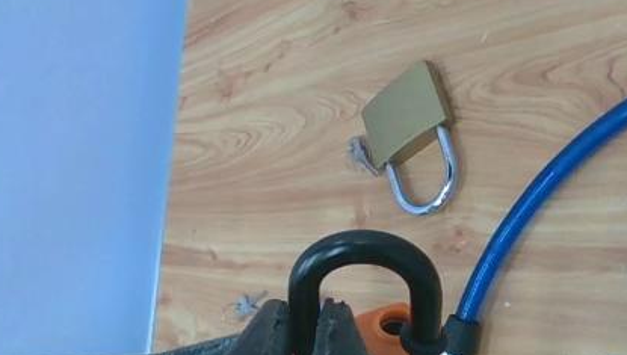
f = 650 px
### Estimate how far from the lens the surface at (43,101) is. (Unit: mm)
It's roughly 745 mm from the lens.

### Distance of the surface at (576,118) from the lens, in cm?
Roughly 37.0 cm from the viewpoint.

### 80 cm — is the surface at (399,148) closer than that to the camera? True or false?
true

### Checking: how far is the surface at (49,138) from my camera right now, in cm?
Its depth is about 74.7 cm.

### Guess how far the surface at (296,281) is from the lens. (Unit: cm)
I'd say 13.0 cm.

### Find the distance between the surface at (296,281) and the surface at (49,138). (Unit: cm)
Somewhere around 68.8 cm.

